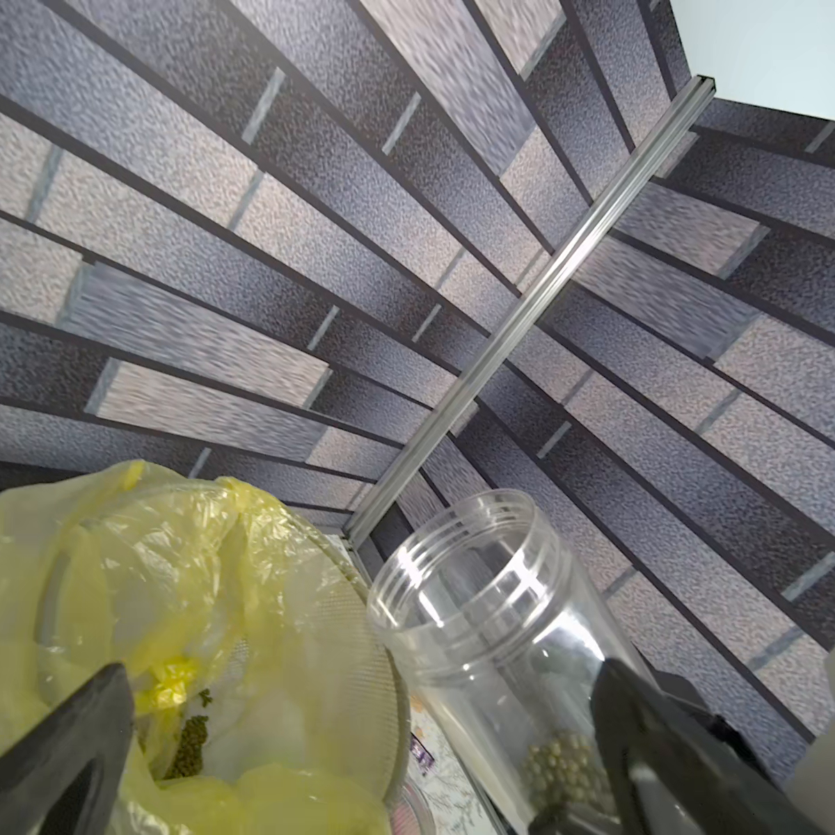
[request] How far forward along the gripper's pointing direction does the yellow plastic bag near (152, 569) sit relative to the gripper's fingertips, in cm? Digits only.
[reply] 15.9
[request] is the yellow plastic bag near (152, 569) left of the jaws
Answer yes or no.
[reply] Yes.
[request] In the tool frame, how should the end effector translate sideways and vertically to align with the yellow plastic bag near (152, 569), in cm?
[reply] 12.8 to the left; 12.6 down
